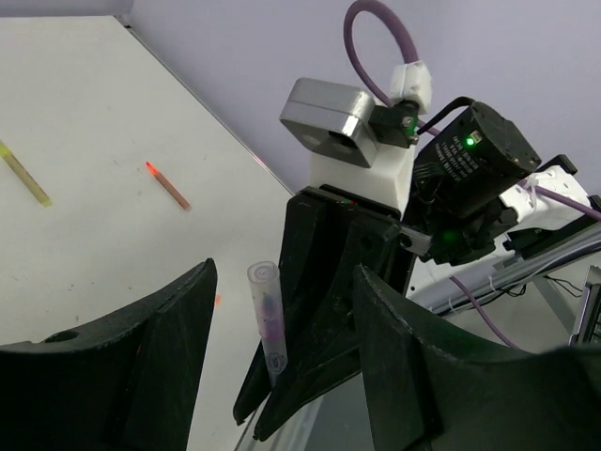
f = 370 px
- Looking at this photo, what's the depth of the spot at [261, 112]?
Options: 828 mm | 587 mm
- 828 mm
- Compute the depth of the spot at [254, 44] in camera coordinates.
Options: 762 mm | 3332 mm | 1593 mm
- 762 mm
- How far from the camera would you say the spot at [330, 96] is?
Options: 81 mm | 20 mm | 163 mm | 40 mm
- 163 mm
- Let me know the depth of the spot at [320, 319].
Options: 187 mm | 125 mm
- 187 mm
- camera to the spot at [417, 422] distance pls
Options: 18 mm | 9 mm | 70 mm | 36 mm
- 70 mm
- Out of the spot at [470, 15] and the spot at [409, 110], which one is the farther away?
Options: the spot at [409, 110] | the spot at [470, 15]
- the spot at [470, 15]
